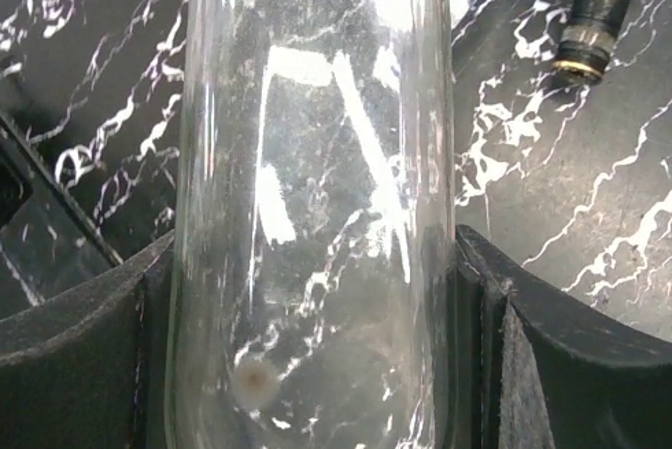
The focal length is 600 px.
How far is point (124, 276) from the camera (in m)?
0.104
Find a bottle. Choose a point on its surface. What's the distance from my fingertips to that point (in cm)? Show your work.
Where the fingertips would meet: pixel (326, 236), depth ≈ 14.9 cm
Bottle: pixel (310, 392), depth ≈ 10.0 cm
Ahead = object depth − fingertip depth = 10.0 − 14.9 = -4.9 cm
Right of the fingertips ≈ 0.0 cm
Down from the fingertips ≈ 2.0 cm
Straight-line distance = √(ahead² + right² + down²) = √((-4.9)² + 0.0² + 2.0²) = 5.3 cm
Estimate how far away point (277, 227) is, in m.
0.103
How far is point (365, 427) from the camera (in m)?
0.099
